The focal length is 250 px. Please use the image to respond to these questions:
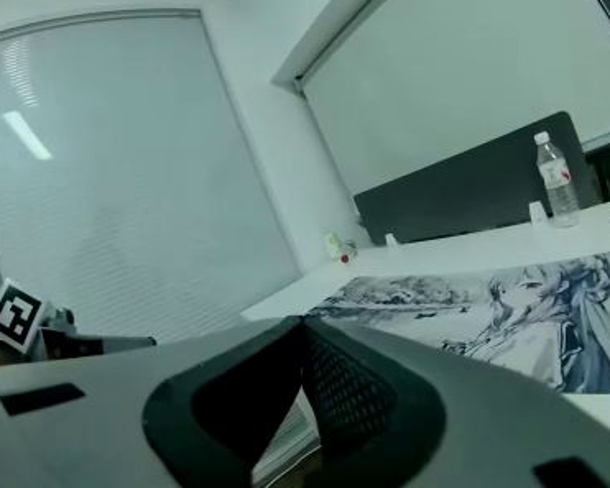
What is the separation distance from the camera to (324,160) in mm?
1294

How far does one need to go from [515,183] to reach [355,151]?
743 millimetres

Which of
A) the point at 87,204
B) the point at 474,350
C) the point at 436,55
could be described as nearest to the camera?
the point at 474,350

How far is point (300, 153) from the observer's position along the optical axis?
1.221m

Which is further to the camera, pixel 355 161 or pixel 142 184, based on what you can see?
pixel 355 161

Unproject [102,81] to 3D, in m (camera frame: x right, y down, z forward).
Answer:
(-0.933, -0.682, 0.780)

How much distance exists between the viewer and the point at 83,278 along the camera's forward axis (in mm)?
767

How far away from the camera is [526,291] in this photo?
0.355m

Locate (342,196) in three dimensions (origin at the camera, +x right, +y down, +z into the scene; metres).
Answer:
(0.207, -0.256, 1.329)

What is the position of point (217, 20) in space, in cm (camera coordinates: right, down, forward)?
(-52.0, -125.5, 102.1)

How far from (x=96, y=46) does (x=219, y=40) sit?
0.654 metres

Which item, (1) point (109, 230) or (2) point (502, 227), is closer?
(2) point (502, 227)

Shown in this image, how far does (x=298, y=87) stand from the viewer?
4.056 feet

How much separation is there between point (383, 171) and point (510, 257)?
695 mm

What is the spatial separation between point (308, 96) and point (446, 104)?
30.38 inches

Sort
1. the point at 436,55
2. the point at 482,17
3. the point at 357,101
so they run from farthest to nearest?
the point at 357,101 → the point at 436,55 → the point at 482,17

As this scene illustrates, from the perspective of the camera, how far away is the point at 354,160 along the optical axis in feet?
3.808

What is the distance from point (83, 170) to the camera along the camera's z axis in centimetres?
76.7

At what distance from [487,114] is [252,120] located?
39.83 inches

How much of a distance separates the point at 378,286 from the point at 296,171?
2.426ft

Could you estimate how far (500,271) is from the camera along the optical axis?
453 mm

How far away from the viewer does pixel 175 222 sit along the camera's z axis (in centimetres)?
94.7

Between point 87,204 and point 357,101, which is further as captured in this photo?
point 357,101
